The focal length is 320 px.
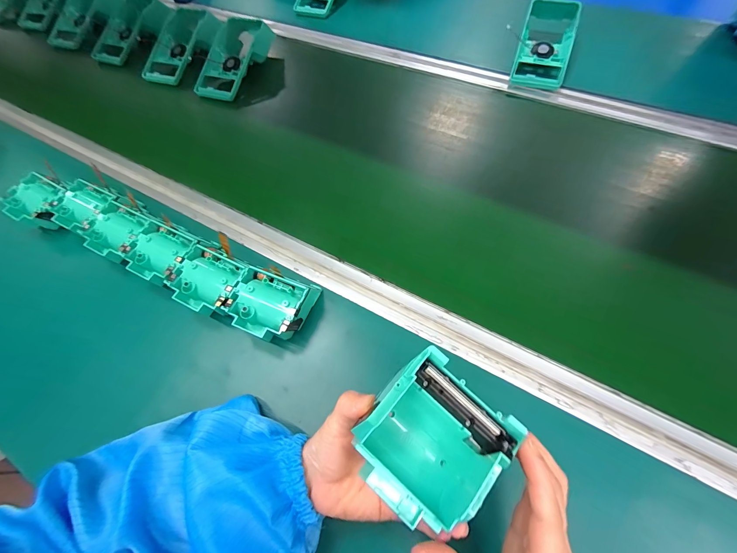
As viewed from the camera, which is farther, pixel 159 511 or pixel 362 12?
pixel 362 12

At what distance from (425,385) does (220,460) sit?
15.3 centimetres

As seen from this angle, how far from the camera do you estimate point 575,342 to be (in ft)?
2.636

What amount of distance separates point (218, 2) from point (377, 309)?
961mm

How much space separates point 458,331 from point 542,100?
0.432 m

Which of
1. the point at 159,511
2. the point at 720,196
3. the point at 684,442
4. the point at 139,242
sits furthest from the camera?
the point at 720,196

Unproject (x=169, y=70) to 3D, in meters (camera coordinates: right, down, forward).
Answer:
(-0.380, -0.392, 0.603)

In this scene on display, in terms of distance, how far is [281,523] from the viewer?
210 mm

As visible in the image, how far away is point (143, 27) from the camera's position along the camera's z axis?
644mm

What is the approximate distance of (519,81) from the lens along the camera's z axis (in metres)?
0.520

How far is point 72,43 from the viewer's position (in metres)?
0.707

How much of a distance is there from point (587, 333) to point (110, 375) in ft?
4.352

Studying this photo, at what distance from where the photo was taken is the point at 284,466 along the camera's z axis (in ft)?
0.762

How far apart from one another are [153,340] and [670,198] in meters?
1.372

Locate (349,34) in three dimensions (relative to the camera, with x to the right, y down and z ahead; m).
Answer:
(-0.048, -0.595, 0.779)

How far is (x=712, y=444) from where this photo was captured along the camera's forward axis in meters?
0.277

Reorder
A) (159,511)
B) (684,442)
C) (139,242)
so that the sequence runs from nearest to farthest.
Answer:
(159,511), (684,442), (139,242)

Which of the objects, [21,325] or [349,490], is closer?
[349,490]

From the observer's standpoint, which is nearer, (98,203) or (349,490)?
(349,490)

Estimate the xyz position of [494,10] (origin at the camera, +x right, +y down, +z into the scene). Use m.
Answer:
(0.296, -0.622, 0.741)

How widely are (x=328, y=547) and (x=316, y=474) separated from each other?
0.284 feet

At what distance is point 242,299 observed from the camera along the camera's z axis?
1.072 feet

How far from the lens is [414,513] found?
16.9 centimetres
